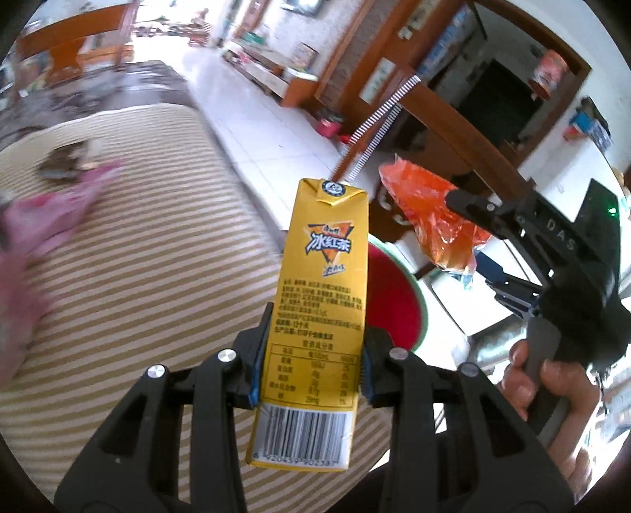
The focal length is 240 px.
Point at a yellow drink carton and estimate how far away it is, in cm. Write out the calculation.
Location: (321, 283)
Opposite edges: (270, 321), (364, 331)
Size in the image = sqrt((364 - 270)**2 + (331 - 321)**2) = 95 px
Real size ~ 3.6 cm
Depth = focal length * real size / size in the image = 240 * 3.6 / 95 = 9.1 cm
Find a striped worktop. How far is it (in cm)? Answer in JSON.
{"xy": [138, 244], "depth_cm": 16.2}
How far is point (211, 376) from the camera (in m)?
0.07
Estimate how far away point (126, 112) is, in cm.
23.7
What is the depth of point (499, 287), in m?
0.16
